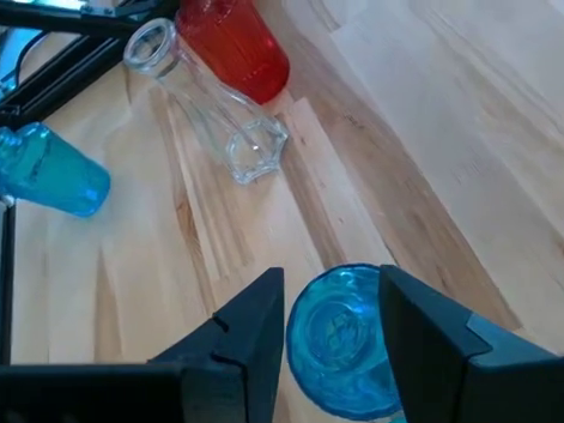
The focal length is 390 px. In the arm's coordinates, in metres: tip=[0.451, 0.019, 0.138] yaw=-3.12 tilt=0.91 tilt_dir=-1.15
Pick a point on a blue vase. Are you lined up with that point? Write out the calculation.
Blue vase: pixel (44, 173)
Going straight down, the gripper lands at: (424, 346)
Error right in the image ≈ -0.290 m
Error up in the image ≈ 0.151 m
Image right, in the arm's axes = (cos(yaw), sin(yaw)) = (cos(-3.12), sin(-3.12)) = (-1.000, -0.022)
Image up, in the arm's axes = (-sin(yaw), cos(yaw)) = (0.022, -1.000)
Move = error right * image right + error up * image up = -0.290 * (-1.000, -0.022) + 0.151 * (0.022, -1.000) = (0.293, -0.145) m
Target = tip + move = (0.451, 0.019) + (0.293, -0.145) = (0.744, -0.126) m
Length of the move = sqrt(0.293^2 + (-0.145)^2) = 0.327 m
Lined up (within 0.02 m)? 0.327 >= 0.02, so no
